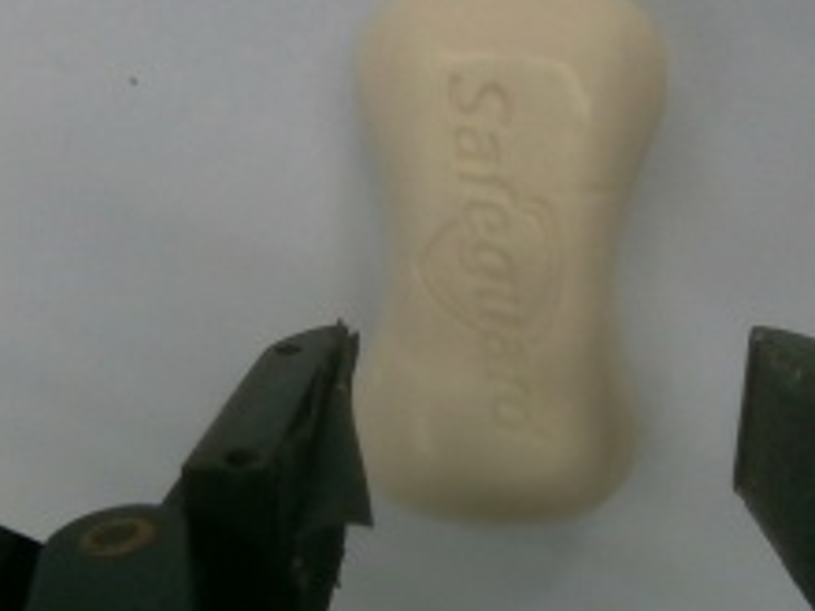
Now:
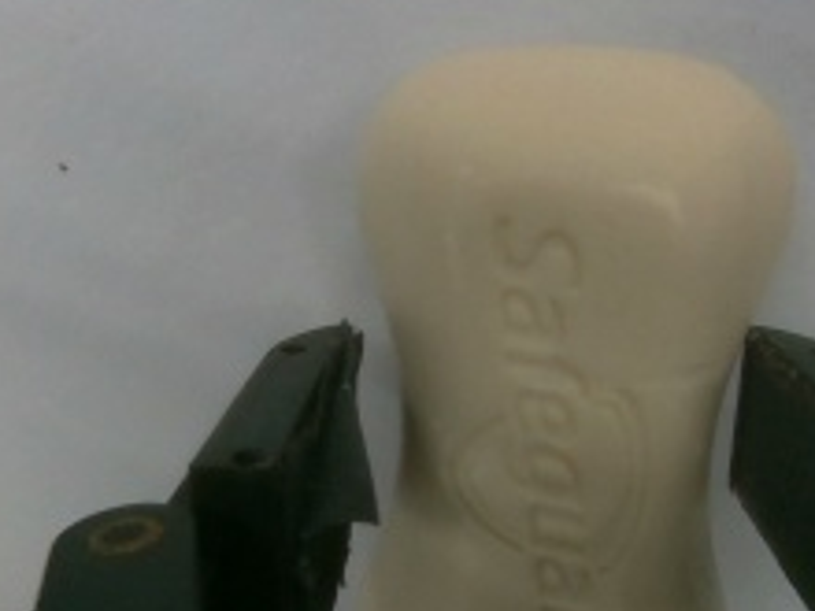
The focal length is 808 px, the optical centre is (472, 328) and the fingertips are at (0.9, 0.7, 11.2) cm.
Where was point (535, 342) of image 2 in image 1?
[479, 166]
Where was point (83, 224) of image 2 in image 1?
[147, 125]
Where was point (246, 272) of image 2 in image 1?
[270, 159]
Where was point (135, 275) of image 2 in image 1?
[185, 165]
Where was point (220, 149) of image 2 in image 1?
[253, 65]
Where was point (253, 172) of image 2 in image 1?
[278, 81]
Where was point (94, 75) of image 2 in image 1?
[160, 10]
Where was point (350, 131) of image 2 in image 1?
[351, 49]
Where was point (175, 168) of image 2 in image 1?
[219, 80]
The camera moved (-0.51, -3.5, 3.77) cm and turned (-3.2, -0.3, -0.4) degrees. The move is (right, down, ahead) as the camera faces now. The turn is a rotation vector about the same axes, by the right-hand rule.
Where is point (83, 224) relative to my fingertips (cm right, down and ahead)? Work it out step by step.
Match in image 1: (147, 125)
Lens distortion: small
With the camera's turn undone = (147, 125) rotated by (3.2, 0.3, 0.4) degrees = (148, 74)
Shift in y = 74 - 224 = -150 px
Pixels from centre = 74 - 328 = -254 px
Depth = (focal length * move down - pixels from centre * move ahead) / shift = (808 * (-3.5) - (-254) * 3.77) / (-150) = (-2828 - (-957.58)) / (-150) = -1870.42 / (-150) = 12.5 cm
Right of the camera = (x - centre x) * depth / focal length = (83 - 472) * 12.5 / 808 = -6.0 cm
Down from the camera = (y - centre y) * depth / focal length = (224 - 328) * 12.5 / 808 = -1.6 cm
Offset = (right, down, depth) - fingertips = (-6.0, -1.6, 12.5) - (0.9, 0.7, 11.2) = (-6.9, -2.3, 1.3) cm
Between the fingers? no
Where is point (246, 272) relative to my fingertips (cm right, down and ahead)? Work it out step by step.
Match in image 1: (270, 159)
Lens distortion: small
With the camera's turn undone = (270, 159) rotated by (3.2, 0.3, 0.4) degrees = (273, 110)
Shift in y = 110 - 272 = -162 px
Pixels from centre = 110 - 328 = -218 px
Depth = (focal length * move down - pixels from centre * move ahead) / shift = (808 * (-3.5) - (-218) * 3.77) / (-162) = (-2828 - (-821.86)) / (-162) = -2006.14 / (-162) = 12.4 cm
Right of the camera = (x - centre x) * depth / focal length = (246 - 472) * 12.4 / 808 = -3.5 cm
Down from the camera = (y - centre y) * depth / focal length = (272 - 328) * 12.4 / 808 = -0.9 cm
Offset = (right, down, depth) - fingertips = (-3.5, -0.9, 12.4) - (0.9, 0.7, 11.2) = (-4.4, -1.6, 1.2) cm
Between the fingers? no
